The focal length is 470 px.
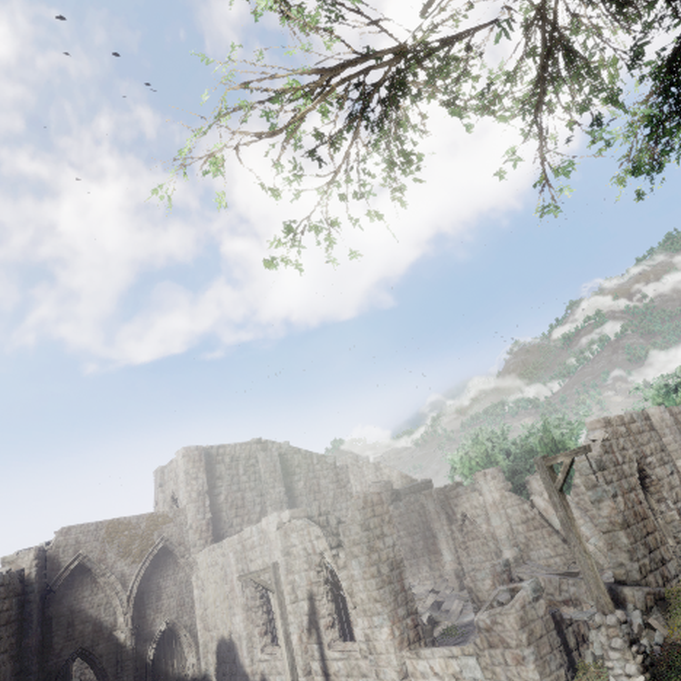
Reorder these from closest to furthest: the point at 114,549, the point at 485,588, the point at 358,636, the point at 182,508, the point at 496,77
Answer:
the point at 496,77 < the point at 358,636 < the point at 485,588 < the point at 114,549 < the point at 182,508

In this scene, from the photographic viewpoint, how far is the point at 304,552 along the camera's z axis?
18.3m

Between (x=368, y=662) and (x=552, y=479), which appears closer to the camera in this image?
(x=552, y=479)

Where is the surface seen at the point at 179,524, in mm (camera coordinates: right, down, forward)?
(-8912, 10206, 26832)

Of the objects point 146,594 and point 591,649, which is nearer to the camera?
point 591,649

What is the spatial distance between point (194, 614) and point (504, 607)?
65.6ft

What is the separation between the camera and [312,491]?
32.7 meters

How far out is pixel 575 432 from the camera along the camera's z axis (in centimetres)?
3417

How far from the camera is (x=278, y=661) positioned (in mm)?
19439

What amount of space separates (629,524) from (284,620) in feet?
39.6

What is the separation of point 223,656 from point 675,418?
25.0 metres

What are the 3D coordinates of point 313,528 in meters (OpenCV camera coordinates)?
(-0.97, 7.06, 17.98)

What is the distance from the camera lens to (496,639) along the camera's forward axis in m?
11.3

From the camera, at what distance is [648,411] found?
69.8ft

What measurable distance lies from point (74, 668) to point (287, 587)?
33.1 m

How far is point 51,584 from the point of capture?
72.1 ft

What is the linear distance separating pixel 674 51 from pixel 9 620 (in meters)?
26.4

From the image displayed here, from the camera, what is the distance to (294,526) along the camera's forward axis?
19.0 meters

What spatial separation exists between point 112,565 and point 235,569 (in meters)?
6.58

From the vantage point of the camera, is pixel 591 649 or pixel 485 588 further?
pixel 485 588

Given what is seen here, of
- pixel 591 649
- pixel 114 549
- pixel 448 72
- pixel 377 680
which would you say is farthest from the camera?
pixel 114 549

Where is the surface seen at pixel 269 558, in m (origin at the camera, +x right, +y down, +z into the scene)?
(-2.86, 8.91, 19.74)

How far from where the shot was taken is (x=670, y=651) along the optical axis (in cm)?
1085
